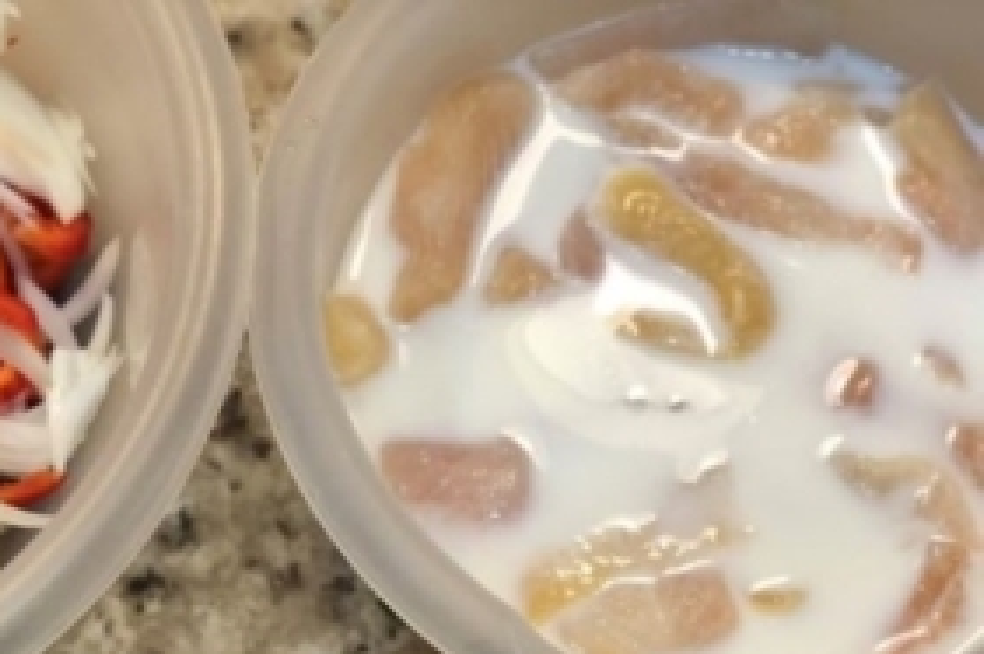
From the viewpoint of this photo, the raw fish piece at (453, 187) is 825mm away.
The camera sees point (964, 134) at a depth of 838mm.
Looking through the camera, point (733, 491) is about 807mm away.
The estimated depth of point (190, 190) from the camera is 773mm.
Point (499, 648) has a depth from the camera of 757mm.
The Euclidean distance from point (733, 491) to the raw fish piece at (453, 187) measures 106mm.
